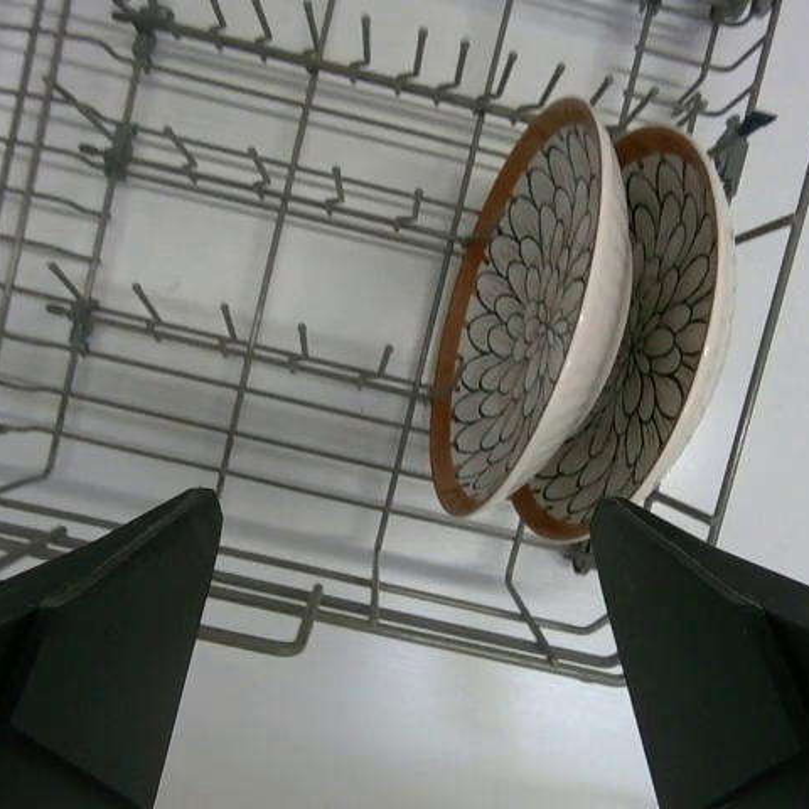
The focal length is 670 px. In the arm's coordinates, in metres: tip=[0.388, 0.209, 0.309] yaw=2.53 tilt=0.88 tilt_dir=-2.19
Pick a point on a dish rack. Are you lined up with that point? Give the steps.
Dish rack: at (42, 125)
Spot straight below the gripper: (402, 457)
Error right in the image ≈ -0.233 m
Error up in the image ≈ 0.217 m
Image right, in the arm's axes = (cos(yaw), sin(yaw)) = (cos(2.53), sin(2.53)) = (-0.819, 0.574)
Image up, in the arm's axes = (-sin(yaw), cos(yaw)) = (-0.574, -0.819)
Move = error right × image right + error up × image up = -0.233 × (-0.819, 0.574) + 0.217 × (-0.574, -0.819) = (0.066, -0.311) m
Target = tip + move = (0.388, 0.209) + (0.066, -0.311) = (0.454, -0.102) m
Distance to move = √(0.066² + (-0.311)²) = 0.318 m
Lined up (within 0.02 m)? 0.318 ≥ 0.02, so no
